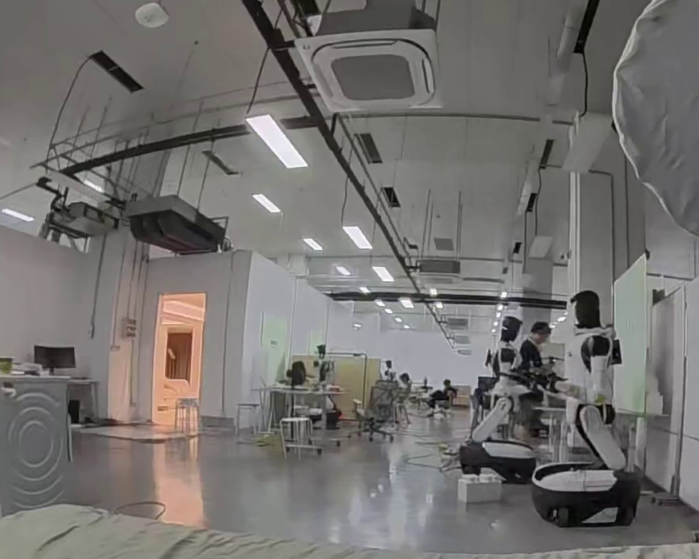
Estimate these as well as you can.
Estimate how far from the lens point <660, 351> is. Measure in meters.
3.326
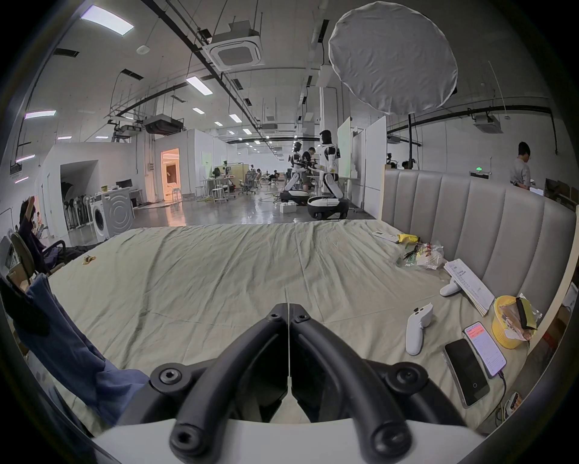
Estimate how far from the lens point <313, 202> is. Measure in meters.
2.940
